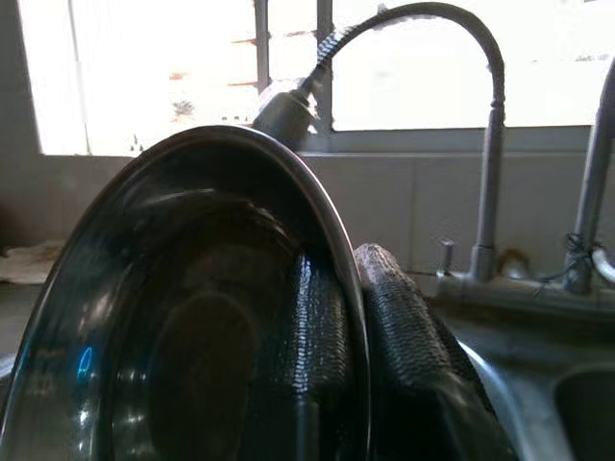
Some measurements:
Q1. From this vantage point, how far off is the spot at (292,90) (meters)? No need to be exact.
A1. Approximately 0.27 meters

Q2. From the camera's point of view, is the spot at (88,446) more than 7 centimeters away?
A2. Yes

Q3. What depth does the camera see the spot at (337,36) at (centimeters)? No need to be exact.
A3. Approximately 27 centimeters

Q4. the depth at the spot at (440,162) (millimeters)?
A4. Approximately 471 millimeters

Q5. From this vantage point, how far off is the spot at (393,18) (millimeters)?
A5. Approximately 288 millimeters

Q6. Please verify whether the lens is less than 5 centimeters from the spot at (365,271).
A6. No

